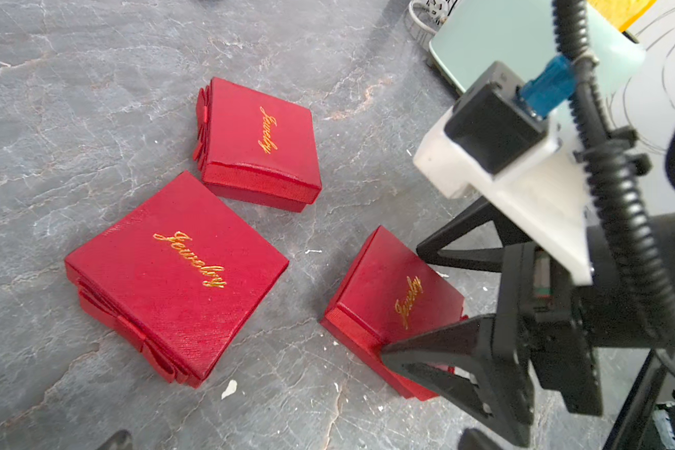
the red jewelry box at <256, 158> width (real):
9 centimetres
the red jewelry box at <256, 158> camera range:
24 centimetres
